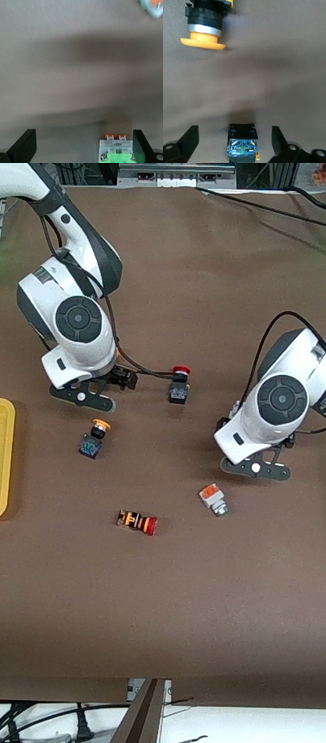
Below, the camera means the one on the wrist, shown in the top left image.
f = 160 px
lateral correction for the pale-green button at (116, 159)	right
